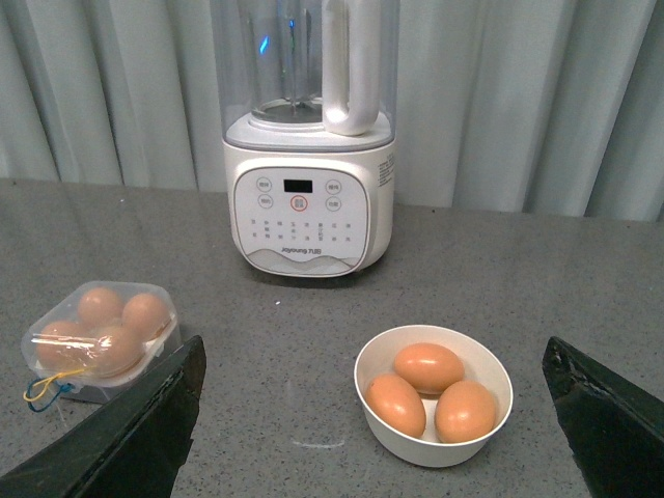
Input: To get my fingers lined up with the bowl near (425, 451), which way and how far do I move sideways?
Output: I'd say 5.7 centimetres to the right.
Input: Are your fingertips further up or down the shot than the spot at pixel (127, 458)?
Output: The fingertips are further up in the shot.
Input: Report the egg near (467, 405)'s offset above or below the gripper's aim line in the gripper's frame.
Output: Move the gripper 18.1 centimetres down.
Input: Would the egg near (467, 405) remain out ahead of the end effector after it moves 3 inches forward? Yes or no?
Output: Yes.
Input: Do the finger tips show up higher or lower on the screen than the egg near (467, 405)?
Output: The finger tips are higher in the photo.
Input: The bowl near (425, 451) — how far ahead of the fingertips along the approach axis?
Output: 10.4 centimetres or so.
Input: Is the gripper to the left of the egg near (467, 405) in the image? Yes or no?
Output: Yes.
